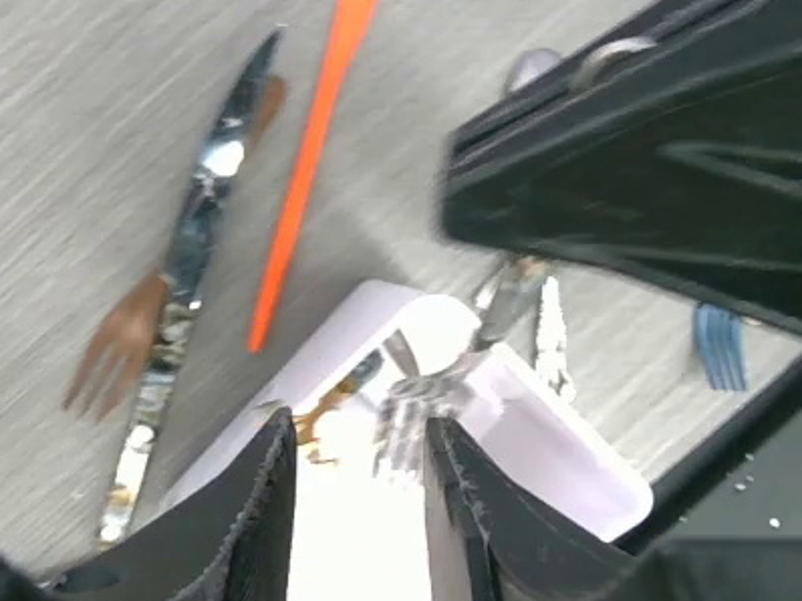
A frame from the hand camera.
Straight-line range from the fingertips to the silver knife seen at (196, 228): 7.9 inches.
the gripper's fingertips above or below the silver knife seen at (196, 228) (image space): Below.
